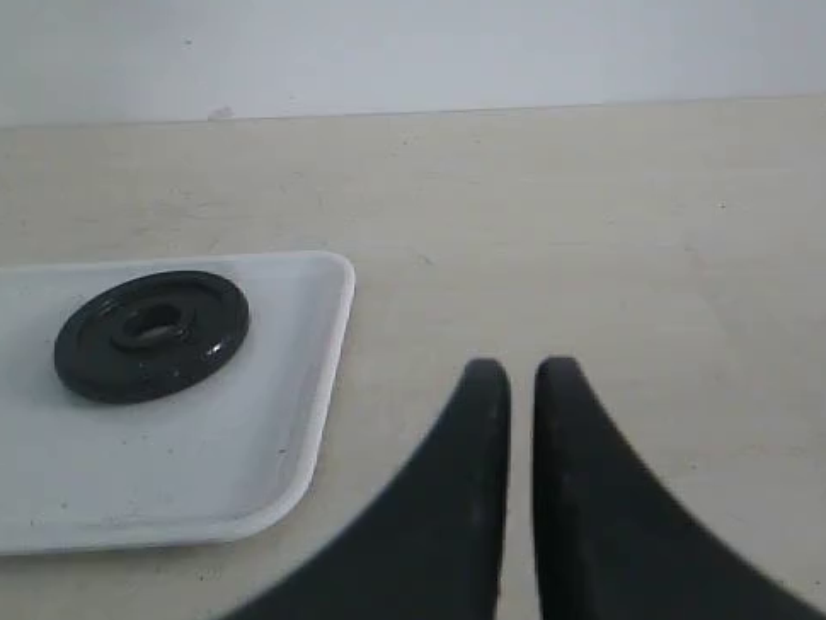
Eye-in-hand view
Relative to the end effector, the tray located at <193, 472> falls on the left.
Looking down the gripper's axis, the fingertips are behind the tray located at <193, 472> by 197 mm.
